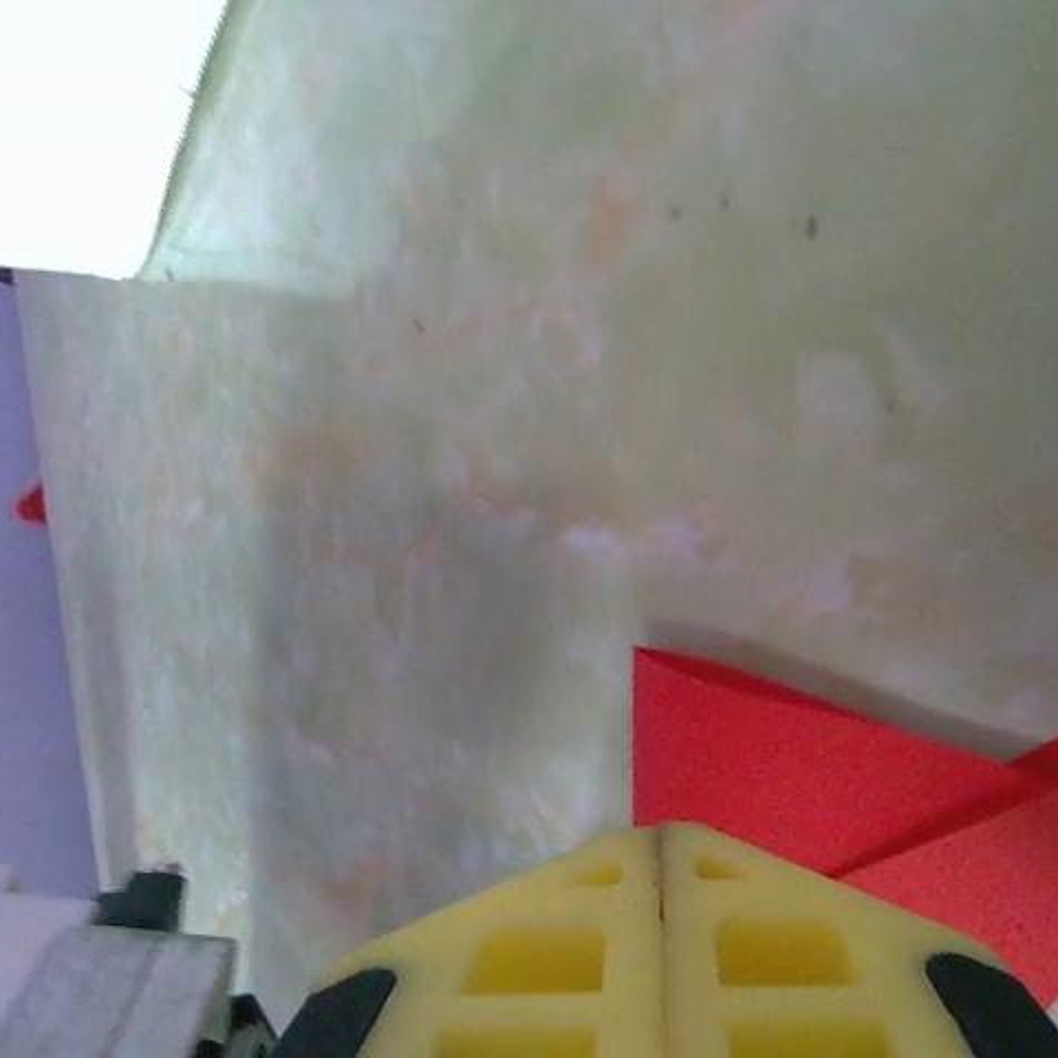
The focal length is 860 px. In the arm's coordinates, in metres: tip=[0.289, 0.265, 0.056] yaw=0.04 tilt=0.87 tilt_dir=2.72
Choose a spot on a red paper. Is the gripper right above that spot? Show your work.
Red paper: pixel (812, 774)
Where the gripper would land: (874, 765)
Offset right in the picture ≈ -0.010 m
Offset up in the picture ≈ -0.005 m
Picture right, in the arm's axes = (cos(yaw), sin(yaw)) = (cos(0.04), sin(0.04)) = (0.999, 0.040)
Picture up, in the arm's axes = (-sin(yaw), cos(yaw)) = (-0.040, 0.999)
Move = offset right × picture right + offset up × picture up = -0.010 × (0.999, 0.040) + (-0.005) × (-0.040, 0.999) = (-0.010, -0.005) m
Target = tip + move = (0.289, 0.265) + (-0.010, -0.005) = (0.279, 0.260) m
Length of the move = √((-0.010)² + (-0.005)²) = 0.011 m
Lined up (within 0.02 m)? 0.011 < 0.02, so yes
